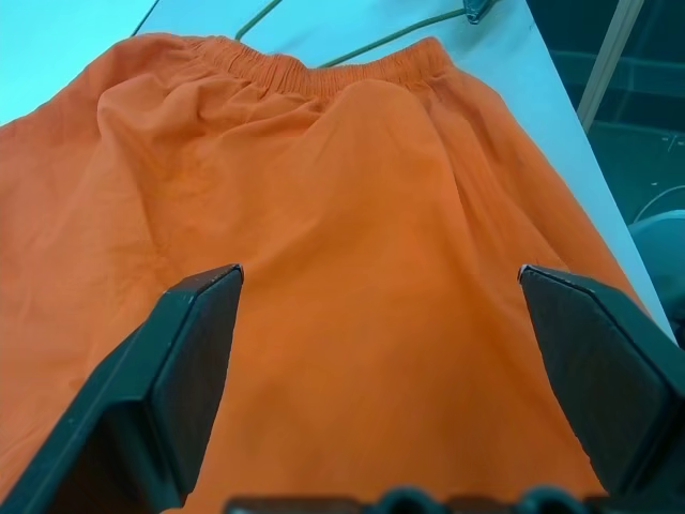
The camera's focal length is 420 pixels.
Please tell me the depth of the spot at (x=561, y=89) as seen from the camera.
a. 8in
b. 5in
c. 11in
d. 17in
c
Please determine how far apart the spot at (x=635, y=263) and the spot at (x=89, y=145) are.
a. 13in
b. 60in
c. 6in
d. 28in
a
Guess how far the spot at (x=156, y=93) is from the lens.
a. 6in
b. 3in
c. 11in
c
